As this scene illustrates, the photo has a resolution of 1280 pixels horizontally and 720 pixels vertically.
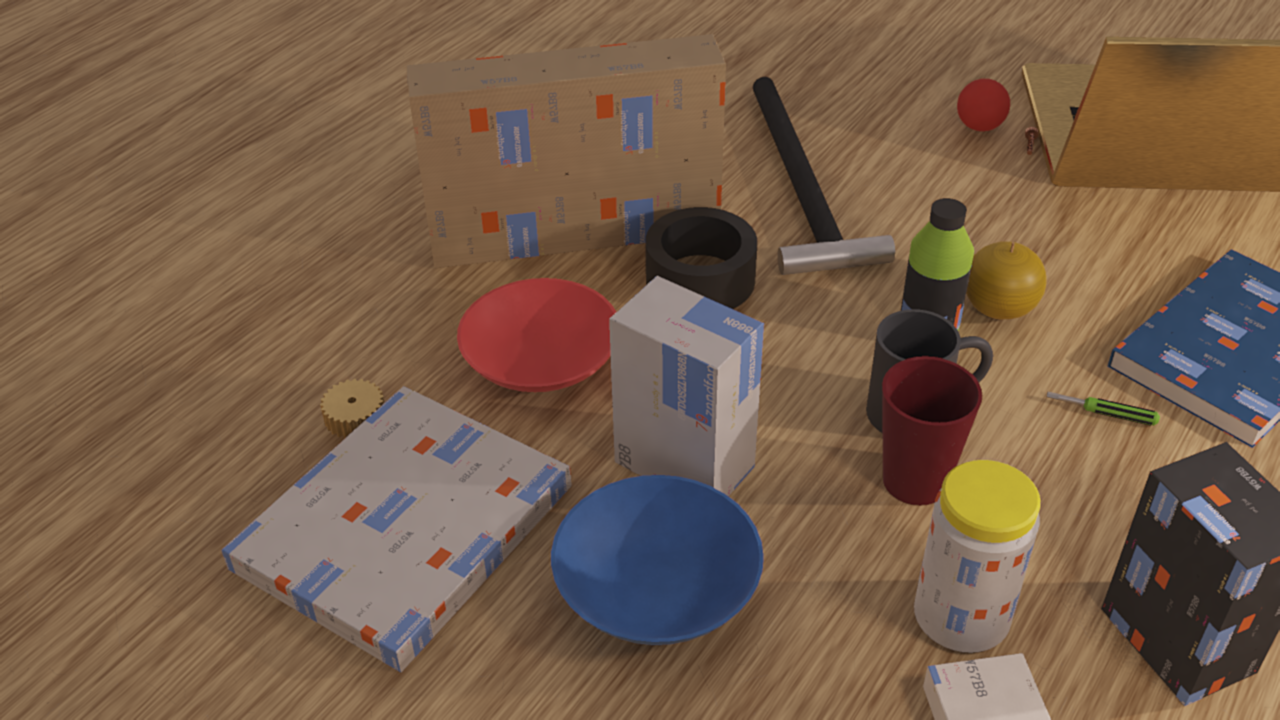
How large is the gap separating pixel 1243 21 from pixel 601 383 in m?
0.995

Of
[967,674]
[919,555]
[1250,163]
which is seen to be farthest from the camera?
[1250,163]

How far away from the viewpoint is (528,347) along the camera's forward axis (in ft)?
4.077

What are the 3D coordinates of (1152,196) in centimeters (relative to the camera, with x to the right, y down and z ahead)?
(52.8, -16.9, 140.5)

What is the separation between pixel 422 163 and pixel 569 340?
0.211 meters

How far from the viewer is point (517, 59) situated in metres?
1.245

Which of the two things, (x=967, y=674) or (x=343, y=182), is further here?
(x=343, y=182)

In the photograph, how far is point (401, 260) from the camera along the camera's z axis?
4.412ft

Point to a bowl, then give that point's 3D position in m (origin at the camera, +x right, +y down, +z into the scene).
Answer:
(537, 334), at (-0.094, -0.023, 1.255)

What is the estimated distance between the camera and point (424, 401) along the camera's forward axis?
3.814ft

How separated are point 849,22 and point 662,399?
0.805 metres

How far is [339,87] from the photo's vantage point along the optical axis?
1582mm

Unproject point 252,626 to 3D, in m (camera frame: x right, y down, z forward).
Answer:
(-0.291, 0.200, 1.024)

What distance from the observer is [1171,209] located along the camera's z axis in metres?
1.389

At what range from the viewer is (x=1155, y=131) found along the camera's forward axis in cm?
133.5

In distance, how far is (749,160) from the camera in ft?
4.799

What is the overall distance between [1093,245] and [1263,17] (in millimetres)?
548

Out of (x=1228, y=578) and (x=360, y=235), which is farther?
(x=360, y=235)
